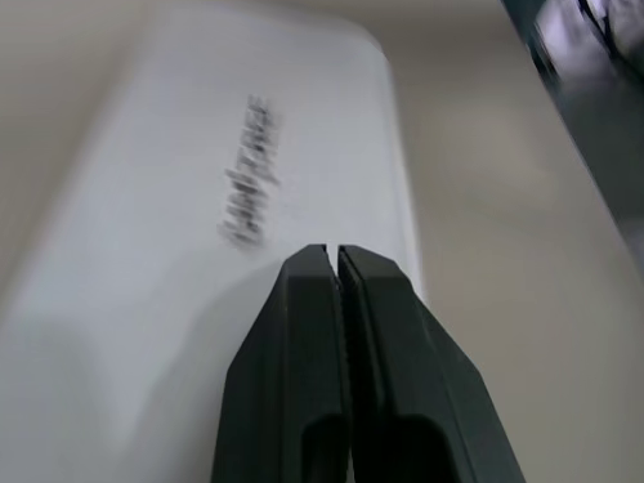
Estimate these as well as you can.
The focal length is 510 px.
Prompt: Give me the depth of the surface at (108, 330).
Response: 9.4 centimetres.

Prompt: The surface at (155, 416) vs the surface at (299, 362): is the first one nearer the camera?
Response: no

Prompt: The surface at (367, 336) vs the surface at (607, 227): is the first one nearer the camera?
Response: yes

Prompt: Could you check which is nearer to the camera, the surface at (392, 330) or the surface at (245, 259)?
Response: The nearer one is the surface at (392, 330).

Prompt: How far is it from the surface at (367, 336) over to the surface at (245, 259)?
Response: ~4.5 centimetres

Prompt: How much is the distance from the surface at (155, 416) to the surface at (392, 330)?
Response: They're about 4.6 centimetres apart.

